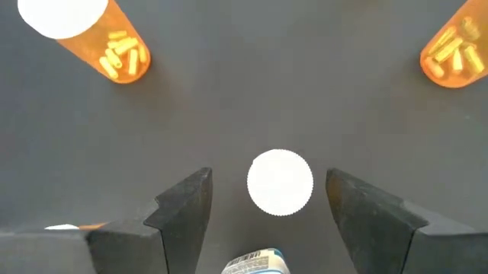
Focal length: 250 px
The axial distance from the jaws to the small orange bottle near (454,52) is 60 mm.
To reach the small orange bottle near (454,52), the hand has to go right.
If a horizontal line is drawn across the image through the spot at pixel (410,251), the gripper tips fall above it.
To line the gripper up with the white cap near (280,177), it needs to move 4 mm to the right.
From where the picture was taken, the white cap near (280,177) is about 103 mm away.
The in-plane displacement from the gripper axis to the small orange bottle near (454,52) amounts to 115 mm to the right and 54 mm up.
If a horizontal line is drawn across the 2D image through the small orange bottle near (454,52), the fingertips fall below it.
